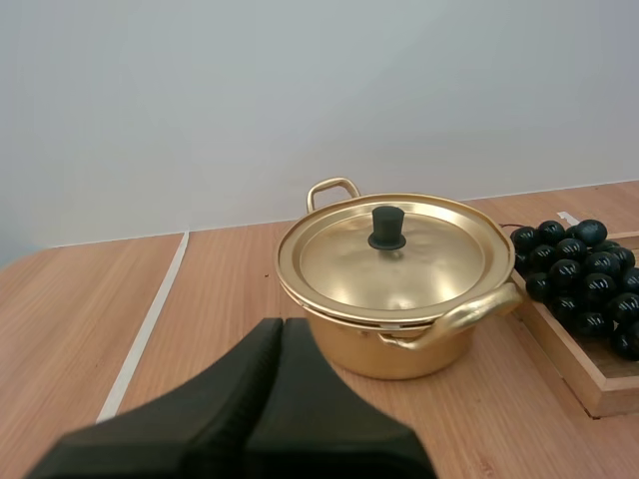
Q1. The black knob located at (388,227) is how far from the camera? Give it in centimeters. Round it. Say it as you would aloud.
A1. Twenty-seven centimetres

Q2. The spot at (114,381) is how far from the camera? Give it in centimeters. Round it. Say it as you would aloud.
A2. Thirty centimetres

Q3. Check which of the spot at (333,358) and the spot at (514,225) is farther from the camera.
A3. The spot at (514,225)

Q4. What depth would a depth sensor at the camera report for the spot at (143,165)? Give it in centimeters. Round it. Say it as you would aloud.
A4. Forty-five centimetres

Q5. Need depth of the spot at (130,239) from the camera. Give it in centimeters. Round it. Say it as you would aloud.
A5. Forty-nine centimetres

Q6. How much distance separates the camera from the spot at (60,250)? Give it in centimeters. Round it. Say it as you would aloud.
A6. Forty-nine centimetres

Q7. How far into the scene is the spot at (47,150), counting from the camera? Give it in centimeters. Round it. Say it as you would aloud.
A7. Forty-three centimetres

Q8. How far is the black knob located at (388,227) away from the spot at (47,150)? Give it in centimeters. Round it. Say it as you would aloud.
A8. Forty centimetres

